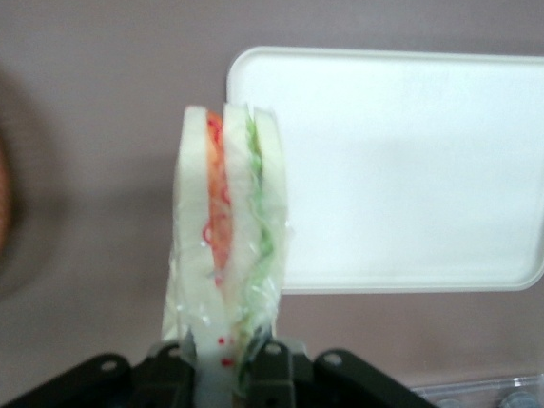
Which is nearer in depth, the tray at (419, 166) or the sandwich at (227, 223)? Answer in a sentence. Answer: It looks like the sandwich is nearer.
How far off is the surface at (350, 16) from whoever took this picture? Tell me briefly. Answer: 37.7 centimeters from the camera.
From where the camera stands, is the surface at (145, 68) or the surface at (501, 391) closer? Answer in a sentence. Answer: That would be the surface at (145, 68).
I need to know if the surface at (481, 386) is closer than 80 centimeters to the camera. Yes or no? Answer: Yes.
